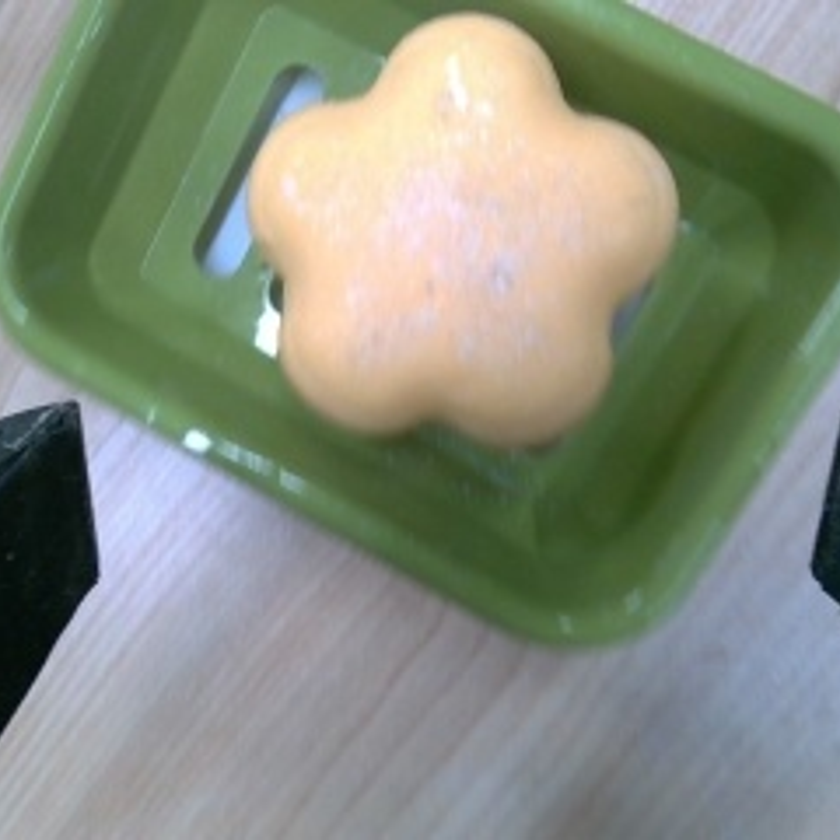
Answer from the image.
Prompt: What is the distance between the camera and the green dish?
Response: 14.2 cm

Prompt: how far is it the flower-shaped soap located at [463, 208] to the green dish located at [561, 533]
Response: 6.6 cm

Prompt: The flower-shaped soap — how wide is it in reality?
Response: 6.1 cm

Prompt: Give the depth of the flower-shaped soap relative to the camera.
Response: 10.7 cm

